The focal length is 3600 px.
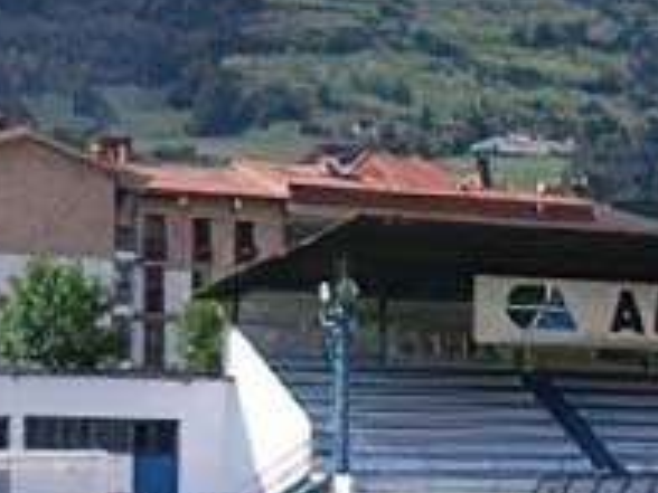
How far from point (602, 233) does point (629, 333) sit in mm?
4723

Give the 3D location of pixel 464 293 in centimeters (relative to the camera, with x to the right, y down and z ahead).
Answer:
(292, 101, 7754)

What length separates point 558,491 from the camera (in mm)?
69788

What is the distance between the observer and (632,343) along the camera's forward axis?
76966mm

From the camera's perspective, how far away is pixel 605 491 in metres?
70.8

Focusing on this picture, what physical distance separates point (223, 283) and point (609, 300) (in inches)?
323

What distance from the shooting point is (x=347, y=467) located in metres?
70.1

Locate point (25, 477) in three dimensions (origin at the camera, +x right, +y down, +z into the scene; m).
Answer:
(-5.31, 4.07, 63.97)

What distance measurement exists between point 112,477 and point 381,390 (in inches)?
338

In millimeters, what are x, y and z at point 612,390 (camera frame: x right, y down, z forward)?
(6138, 3130, 77932)

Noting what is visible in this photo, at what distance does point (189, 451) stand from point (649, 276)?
1043cm

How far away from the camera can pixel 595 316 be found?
252 feet

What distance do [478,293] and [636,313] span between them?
3917 mm

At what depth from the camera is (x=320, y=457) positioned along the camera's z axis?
7170 cm

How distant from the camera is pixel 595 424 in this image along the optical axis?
75466 millimetres

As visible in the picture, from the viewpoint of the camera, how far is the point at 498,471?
71329 millimetres

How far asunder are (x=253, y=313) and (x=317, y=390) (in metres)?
3.10

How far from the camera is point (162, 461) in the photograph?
251ft
